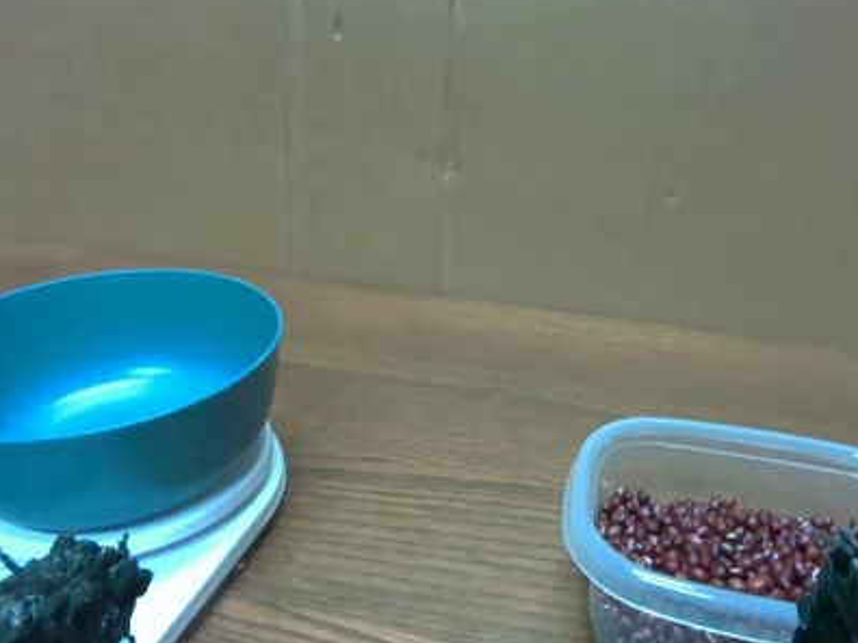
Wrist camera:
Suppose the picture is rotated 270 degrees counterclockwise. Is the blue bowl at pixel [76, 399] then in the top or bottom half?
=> top
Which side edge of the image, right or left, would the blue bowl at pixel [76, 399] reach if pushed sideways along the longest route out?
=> right
